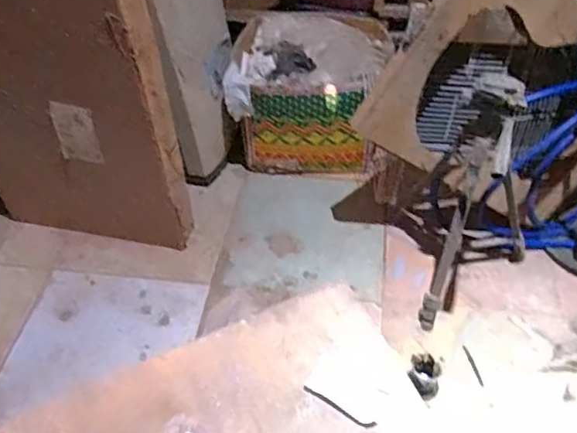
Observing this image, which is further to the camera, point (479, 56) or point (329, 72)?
point (329, 72)

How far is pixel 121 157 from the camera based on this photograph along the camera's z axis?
50.89 inches

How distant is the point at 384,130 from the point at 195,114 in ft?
1.673

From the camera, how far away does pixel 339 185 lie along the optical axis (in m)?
1.480

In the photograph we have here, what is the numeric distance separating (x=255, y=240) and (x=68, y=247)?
46.2cm

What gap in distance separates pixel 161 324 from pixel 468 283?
2.309ft

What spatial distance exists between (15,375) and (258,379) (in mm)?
704

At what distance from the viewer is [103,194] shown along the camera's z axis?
135.2 centimetres

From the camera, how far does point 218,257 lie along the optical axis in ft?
4.404

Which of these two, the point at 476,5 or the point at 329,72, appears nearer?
the point at 476,5

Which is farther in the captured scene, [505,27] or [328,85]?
[328,85]

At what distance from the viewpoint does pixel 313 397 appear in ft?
2.258

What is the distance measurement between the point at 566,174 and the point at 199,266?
2.920 feet

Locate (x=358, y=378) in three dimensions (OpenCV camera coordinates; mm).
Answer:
(90, 207, 702)

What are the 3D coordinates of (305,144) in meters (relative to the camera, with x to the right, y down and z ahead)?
(0.044, -0.189, 1.436)

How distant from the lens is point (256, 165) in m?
1.499

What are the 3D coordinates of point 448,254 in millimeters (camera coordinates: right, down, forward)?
(331, 78, 1133)

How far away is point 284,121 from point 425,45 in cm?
43.6

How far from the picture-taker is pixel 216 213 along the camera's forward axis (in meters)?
1.434

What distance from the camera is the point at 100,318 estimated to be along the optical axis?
1.229 meters

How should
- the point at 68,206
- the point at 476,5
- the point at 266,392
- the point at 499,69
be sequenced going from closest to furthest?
1. the point at 266,392
2. the point at 476,5
3. the point at 499,69
4. the point at 68,206

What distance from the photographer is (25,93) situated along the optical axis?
52.91 inches

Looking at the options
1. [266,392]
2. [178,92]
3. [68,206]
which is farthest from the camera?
[68,206]
